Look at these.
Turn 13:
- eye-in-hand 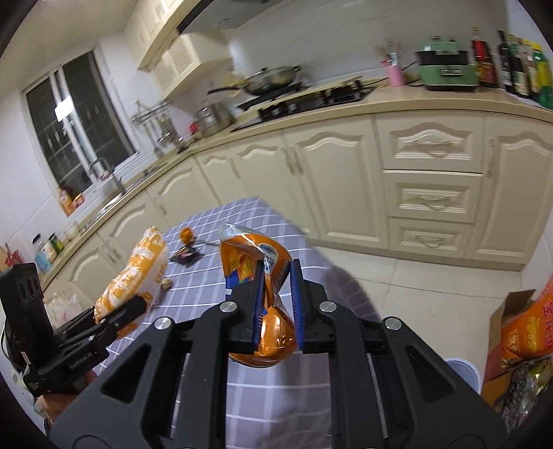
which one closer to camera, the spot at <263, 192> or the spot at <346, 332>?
the spot at <346, 332>

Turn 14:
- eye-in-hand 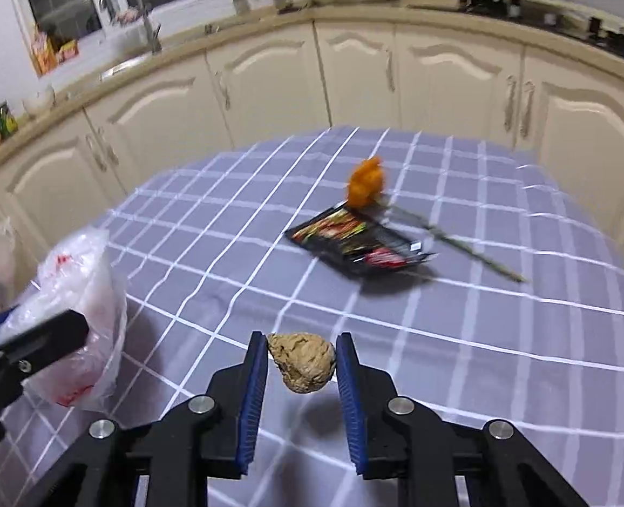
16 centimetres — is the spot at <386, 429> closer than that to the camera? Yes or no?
yes

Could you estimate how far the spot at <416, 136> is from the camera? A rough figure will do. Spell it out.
thirty-one centimetres

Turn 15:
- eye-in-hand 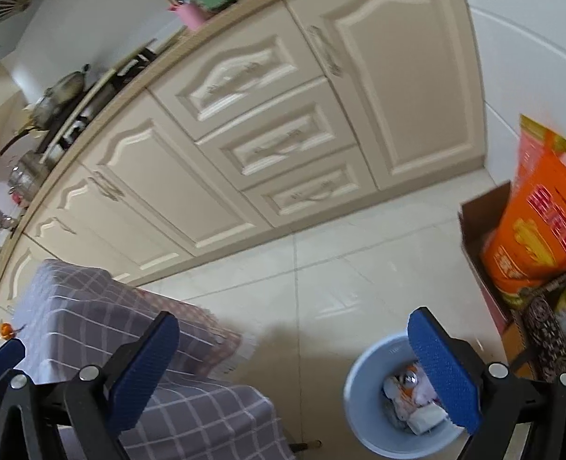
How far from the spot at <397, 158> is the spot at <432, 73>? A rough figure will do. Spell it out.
thirty centimetres

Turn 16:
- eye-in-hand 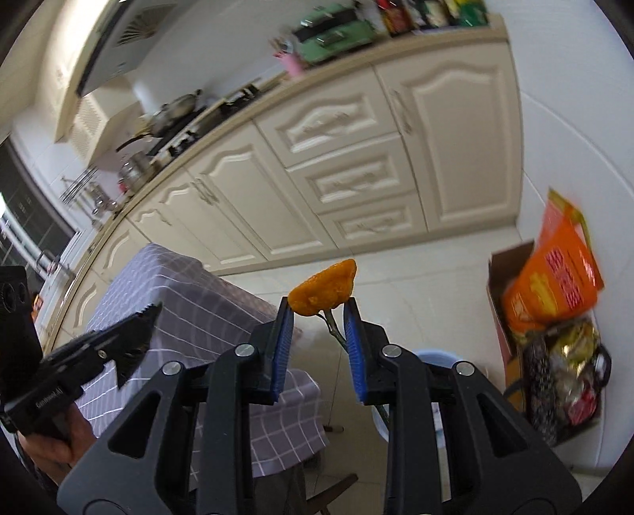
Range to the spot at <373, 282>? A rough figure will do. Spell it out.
one hundred two centimetres

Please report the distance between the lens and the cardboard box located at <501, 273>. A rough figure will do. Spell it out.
sixty-five centimetres

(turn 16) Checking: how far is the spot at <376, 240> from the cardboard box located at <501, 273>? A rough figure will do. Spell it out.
fifty-four centimetres

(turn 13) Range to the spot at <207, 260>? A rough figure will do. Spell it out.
thirty-seven centimetres

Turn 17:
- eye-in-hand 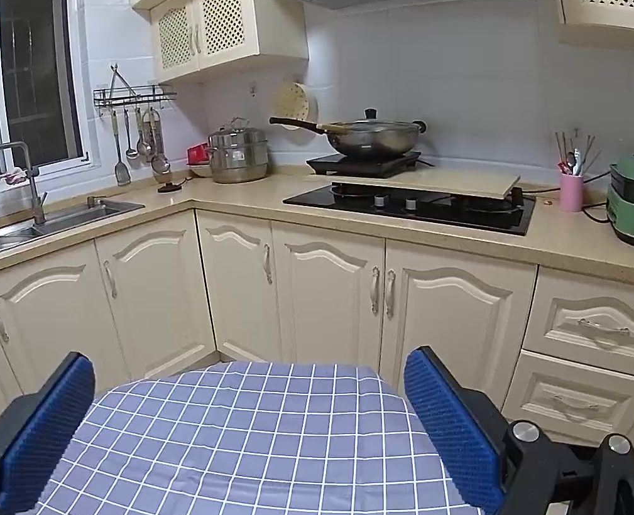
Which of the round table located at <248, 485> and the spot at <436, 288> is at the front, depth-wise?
the round table located at <248, 485>

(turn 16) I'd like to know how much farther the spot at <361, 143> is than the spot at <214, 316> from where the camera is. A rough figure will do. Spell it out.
thirty-two centimetres

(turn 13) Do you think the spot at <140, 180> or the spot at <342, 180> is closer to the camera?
the spot at <342, 180>

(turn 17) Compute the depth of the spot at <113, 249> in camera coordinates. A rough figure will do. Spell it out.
one hundred twenty-two centimetres

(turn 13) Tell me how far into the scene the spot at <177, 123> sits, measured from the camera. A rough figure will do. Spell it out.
one hundred eighty-one centimetres

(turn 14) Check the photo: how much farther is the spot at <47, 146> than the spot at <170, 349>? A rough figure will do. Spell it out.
fifty-eight centimetres

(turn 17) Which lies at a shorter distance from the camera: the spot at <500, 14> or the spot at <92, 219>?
the spot at <500, 14>

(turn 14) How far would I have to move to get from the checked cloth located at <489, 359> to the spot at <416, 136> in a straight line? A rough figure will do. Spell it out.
twenty-four centimetres

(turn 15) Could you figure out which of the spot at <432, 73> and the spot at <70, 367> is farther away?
the spot at <432, 73>

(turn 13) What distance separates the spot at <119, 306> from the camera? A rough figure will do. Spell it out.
fourteen centimetres

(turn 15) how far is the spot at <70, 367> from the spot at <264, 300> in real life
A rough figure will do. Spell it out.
eighty-three centimetres

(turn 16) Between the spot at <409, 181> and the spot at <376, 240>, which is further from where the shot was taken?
the spot at <376, 240>

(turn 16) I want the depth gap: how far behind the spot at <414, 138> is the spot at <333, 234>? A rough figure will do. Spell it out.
forty centimetres

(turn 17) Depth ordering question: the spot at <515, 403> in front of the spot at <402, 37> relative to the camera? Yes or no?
yes

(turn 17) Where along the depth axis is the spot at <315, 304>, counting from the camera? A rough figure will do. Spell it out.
one hundred twenty-four centimetres

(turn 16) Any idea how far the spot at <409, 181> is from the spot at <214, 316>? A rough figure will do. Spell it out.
seventy-one centimetres

